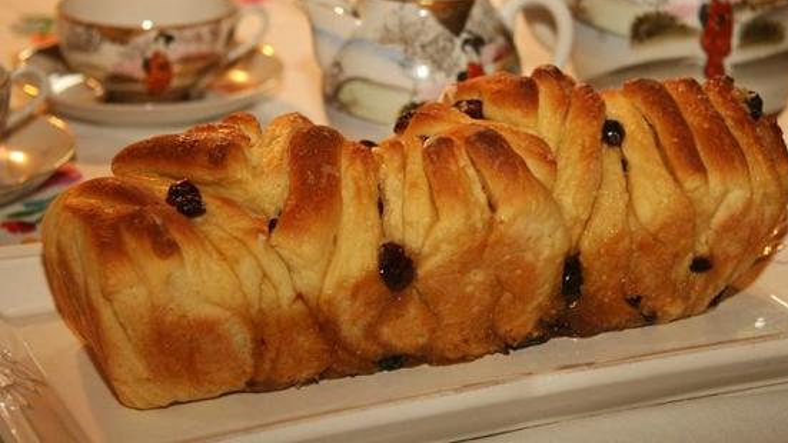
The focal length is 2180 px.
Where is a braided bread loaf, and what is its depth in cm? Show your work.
Position in the image: (414, 233)
Edges: (53, 290), (785, 170)
Size in pixels = sqrt((785 - 53)**2 + (290 - 170)**2) = 742 px
Physical size ~ 29.1 cm
Depth = focal length * physical size / size in pixels = 2180 * 29.1 / 742 = 85.5 cm
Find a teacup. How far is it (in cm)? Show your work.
Position in the image: (152, 37)
Edges: (60, 40), (265, 33)
Size in pixels = sqrt((265 - 60)**2 + (40 - 33)**2) = 205 px
Physical size ~ 10.6 cm
Depth = focal length * physical size / size in pixels = 2180 * 10.6 / 205 = 112.7 cm
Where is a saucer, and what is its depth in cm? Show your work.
Position in the image: (140, 115)
Edges: (49, 95), (278, 86)
Size in pixels = sqrt((278 - 49)**2 + (95 - 86)**2) = 229 px
Physical size ~ 12.0 cm
Depth = focal length * physical size / size in pixels = 2180 * 12.0 / 229 = 114.2 cm
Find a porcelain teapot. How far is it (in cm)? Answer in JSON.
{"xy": [416, 29], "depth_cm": 104.7}
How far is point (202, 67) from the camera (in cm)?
113.6
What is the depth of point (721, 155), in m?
0.884
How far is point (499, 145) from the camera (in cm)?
85.5
